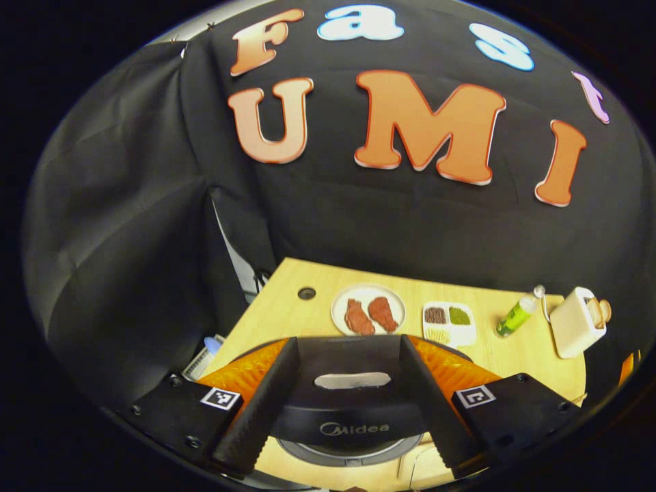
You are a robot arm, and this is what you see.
1. Looking at this photo, what's the depth of the point at (431, 306)? (in cm) Just the number.
53.4
2. How far does the point at (452, 206) lie from the point of view of this shot? (in cm) Just the number.
47.8
3. Is the point at (375, 109) nearer to the camera than the point at (227, 215), or the other way round?
point at (375, 109)
4. Verify: the point at (415, 154) has smaller depth from the camera than the point at (458, 289).
yes
5. What is the depth value of the point at (461, 372)? (in cm) Just the number.
8.3
6. Can you measure the point at (375, 109) to the point at (431, 306)? (in cm) Just the number.
58.8
